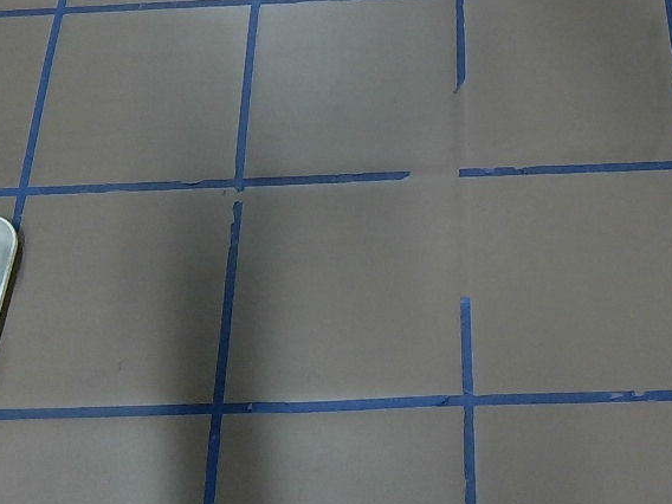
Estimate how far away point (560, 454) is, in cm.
76.0
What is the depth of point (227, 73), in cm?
94.9
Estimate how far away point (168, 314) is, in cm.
83.5
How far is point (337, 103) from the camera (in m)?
0.926
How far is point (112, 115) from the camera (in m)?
0.939
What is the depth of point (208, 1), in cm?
99.5
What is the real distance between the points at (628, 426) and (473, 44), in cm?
44.7
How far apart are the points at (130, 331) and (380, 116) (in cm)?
34.1
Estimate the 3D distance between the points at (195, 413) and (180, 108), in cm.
34.5
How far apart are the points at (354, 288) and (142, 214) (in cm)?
24.8
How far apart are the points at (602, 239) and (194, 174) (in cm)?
44.3
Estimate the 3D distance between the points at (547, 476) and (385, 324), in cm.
20.9
